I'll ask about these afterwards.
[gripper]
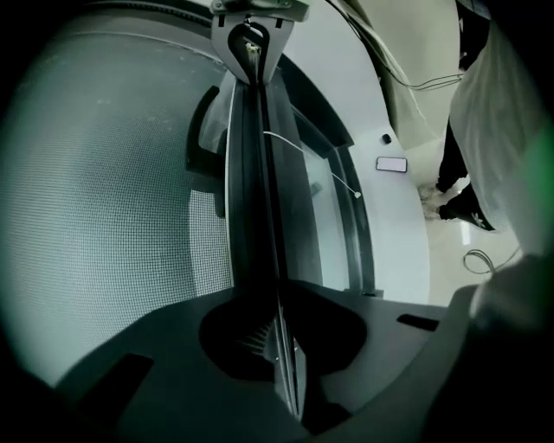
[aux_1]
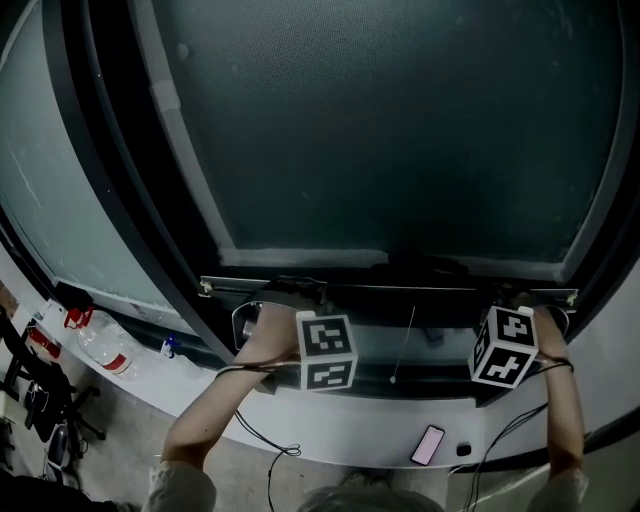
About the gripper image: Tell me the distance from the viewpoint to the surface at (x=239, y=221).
~4.6in.
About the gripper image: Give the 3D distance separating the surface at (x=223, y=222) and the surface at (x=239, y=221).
~1.7in.
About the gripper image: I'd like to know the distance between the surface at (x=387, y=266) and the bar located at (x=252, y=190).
~29.7in.
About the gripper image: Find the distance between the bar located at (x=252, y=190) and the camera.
~4.9in.
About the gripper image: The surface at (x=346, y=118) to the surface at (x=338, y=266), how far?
~28.8in.
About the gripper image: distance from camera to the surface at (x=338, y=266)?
~21.8in.
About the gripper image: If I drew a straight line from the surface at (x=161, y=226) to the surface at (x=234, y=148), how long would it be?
~4.5in.
